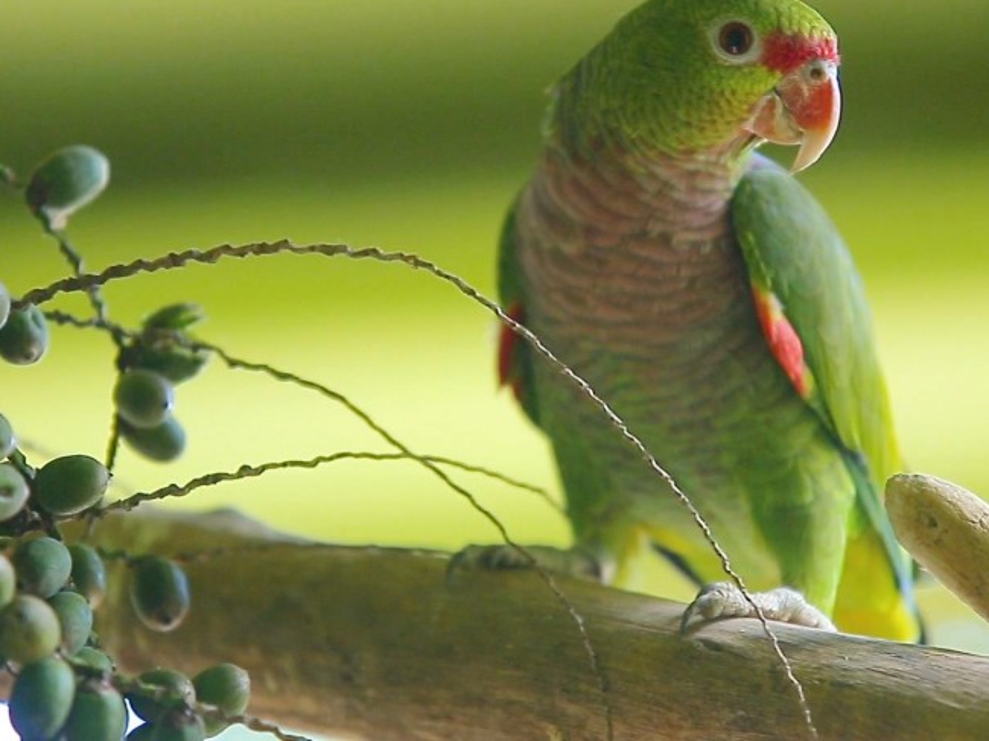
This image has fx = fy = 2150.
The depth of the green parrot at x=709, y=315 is 31.2in.
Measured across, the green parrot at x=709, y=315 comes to 5.3in.
